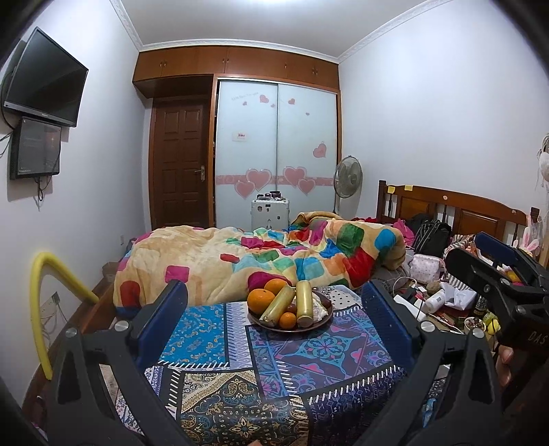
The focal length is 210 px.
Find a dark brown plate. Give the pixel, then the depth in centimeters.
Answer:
(321, 322), 39.6 centimeters

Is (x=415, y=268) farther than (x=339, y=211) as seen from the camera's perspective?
No

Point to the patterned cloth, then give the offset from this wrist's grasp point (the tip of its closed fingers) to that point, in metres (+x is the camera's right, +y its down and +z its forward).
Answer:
(220, 329), offset (-0.120, 0.202, 0.276)

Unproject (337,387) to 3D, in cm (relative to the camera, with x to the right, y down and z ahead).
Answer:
(9.6, 25.8, 24.1)

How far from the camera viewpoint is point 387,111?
157.4 centimetres

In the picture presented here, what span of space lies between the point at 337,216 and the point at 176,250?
3.287ft

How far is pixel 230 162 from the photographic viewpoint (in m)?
2.209

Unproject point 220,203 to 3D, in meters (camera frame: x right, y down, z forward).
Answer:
(-0.606, -0.190, 2.267)

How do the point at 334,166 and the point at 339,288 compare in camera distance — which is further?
the point at 334,166

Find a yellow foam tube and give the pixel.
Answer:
(35, 302)

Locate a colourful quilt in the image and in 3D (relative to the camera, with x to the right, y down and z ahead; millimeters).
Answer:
[261, 254], at (-66, 155, 992)

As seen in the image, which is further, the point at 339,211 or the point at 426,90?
the point at 339,211

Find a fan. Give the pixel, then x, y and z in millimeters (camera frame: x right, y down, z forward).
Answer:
(348,178), at (730, -424, 1980)

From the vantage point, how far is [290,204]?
2.433 metres

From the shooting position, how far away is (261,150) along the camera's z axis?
2.259m

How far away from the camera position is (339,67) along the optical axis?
7.116ft

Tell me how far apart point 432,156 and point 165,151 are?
3001 millimetres

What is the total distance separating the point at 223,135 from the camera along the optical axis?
2.126 m

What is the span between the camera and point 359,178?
2034mm

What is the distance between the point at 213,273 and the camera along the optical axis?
2.389ft

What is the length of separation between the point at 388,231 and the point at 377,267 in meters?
0.157

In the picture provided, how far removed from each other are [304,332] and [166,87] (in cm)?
291.0
